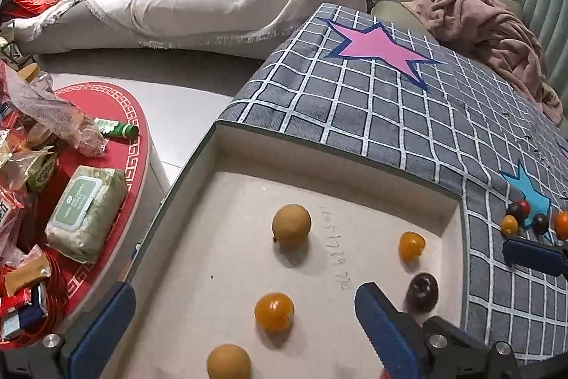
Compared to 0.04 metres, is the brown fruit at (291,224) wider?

no

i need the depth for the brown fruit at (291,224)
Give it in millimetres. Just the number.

163

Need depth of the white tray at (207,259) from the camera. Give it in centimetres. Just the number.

17.3

